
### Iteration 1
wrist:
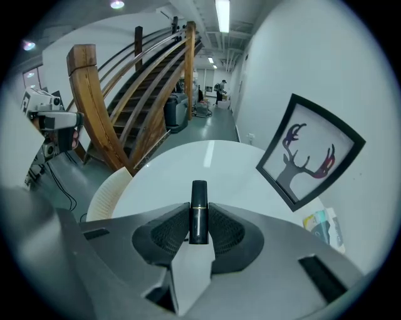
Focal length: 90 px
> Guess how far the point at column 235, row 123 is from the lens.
2340 mm

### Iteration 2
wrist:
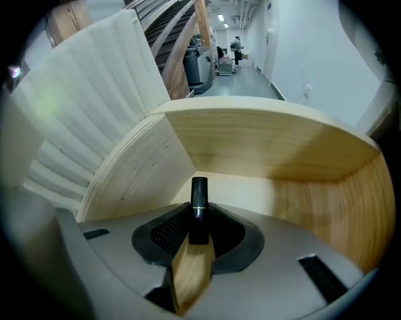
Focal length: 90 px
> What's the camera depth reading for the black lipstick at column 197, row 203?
103 mm
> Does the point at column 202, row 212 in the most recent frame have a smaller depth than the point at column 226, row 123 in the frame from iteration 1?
yep
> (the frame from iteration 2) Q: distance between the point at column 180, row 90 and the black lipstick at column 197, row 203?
1290 mm
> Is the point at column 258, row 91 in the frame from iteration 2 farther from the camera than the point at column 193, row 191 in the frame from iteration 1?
yep
